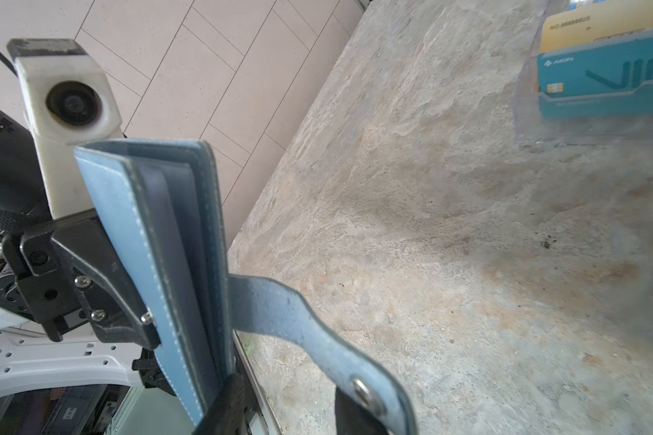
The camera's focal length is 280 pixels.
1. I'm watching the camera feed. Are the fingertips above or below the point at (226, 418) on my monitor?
Above.
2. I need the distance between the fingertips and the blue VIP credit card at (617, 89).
12.9 inches.
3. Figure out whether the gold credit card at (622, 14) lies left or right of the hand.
Right.
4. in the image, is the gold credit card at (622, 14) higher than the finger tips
Yes.
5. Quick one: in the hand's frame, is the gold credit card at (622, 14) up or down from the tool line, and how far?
4.9 inches up.
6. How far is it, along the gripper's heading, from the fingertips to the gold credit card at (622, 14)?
7.8 inches.
